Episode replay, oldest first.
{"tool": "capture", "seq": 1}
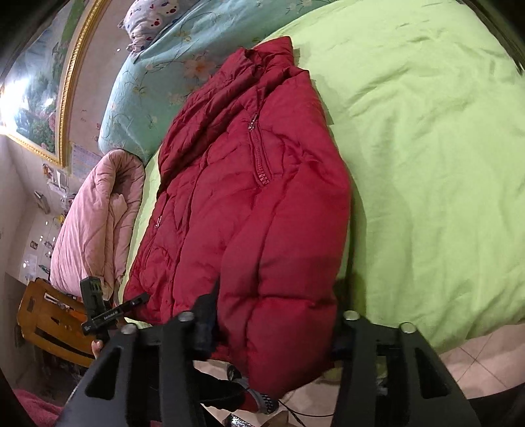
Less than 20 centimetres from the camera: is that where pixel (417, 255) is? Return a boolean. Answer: True
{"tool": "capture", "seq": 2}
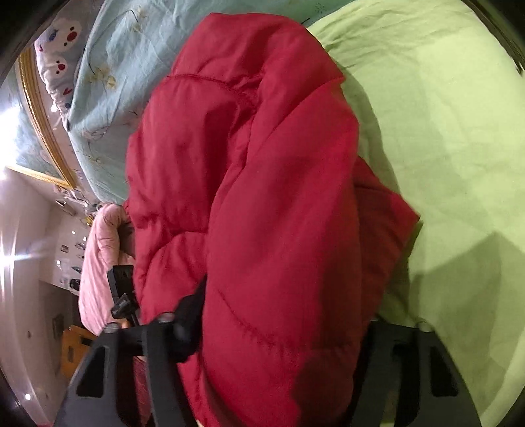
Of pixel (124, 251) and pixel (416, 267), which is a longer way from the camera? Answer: Pixel (124, 251)
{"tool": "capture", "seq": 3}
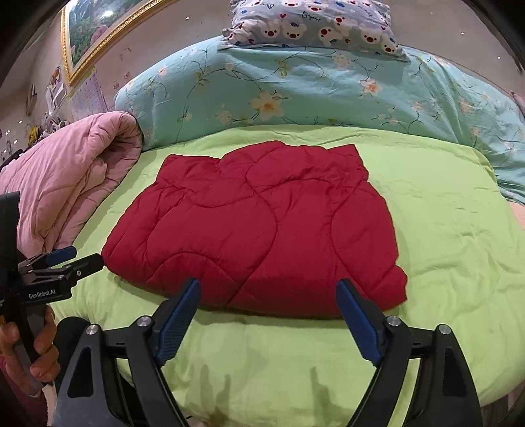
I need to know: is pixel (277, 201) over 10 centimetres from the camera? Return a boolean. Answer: True
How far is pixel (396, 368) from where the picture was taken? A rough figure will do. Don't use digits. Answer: Five centimetres
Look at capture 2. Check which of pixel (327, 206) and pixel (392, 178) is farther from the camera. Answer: Pixel (392, 178)
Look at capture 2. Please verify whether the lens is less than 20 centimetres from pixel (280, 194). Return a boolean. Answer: True
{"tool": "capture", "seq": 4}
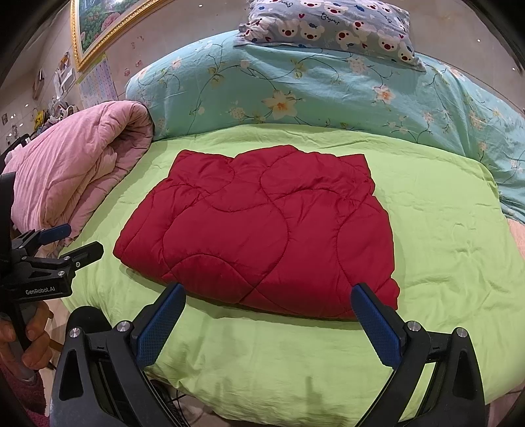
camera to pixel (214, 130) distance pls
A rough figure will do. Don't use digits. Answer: Sixty-five centimetres
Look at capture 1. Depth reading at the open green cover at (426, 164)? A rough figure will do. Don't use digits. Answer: Nine centimetres
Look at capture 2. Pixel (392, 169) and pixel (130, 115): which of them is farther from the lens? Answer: Pixel (130, 115)
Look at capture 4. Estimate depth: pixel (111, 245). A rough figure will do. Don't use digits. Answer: Forty-one centimetres
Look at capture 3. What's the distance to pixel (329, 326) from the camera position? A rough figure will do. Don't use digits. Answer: Twenty-one centimetres
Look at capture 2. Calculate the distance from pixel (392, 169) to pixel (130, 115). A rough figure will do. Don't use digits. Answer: Thirty-four centimetres
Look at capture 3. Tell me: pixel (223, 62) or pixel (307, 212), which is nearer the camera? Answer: Pixel (307, 212)
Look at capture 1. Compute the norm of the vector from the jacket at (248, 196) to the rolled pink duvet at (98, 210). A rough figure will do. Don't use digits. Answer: Eighty-two centimetres
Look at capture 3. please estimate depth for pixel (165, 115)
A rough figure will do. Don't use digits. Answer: Sixty centimetres
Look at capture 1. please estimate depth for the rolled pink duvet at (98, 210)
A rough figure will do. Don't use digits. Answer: Sixty-two centimetres
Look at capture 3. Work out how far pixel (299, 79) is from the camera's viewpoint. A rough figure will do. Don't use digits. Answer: Forty-six centimetres
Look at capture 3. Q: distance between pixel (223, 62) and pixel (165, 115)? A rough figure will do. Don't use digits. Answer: Twenty-nine centimetres
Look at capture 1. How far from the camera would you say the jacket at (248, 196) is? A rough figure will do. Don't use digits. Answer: Fifteen centimetres
